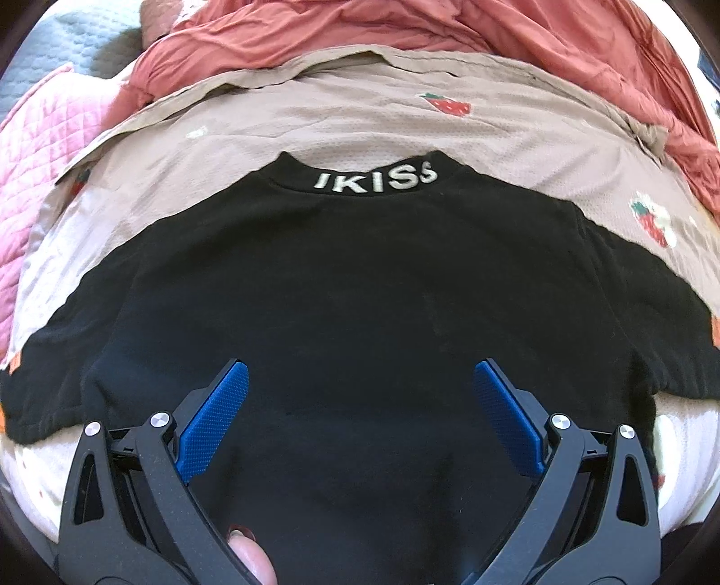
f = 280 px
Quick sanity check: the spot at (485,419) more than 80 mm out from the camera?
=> Yes
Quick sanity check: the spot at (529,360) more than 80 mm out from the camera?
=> Yes
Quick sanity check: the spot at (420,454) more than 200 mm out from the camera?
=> No
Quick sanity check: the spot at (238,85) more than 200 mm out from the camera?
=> Yes
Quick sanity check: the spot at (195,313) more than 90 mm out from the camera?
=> Yes
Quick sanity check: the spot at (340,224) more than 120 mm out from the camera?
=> Yes
